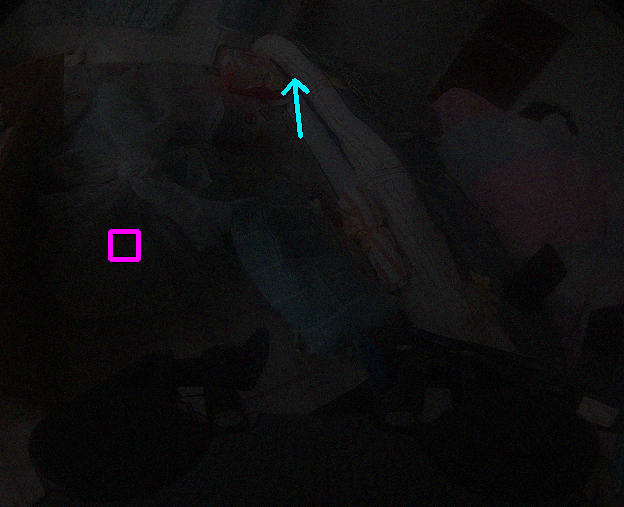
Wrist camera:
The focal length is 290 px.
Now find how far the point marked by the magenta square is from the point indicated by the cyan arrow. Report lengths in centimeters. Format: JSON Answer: {"estimate_cm": 50.1}
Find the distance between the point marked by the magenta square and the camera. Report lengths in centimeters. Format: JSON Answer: {"estimate_cm": 16.7}
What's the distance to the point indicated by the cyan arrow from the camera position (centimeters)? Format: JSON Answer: {"estimate_cm": 50.2}
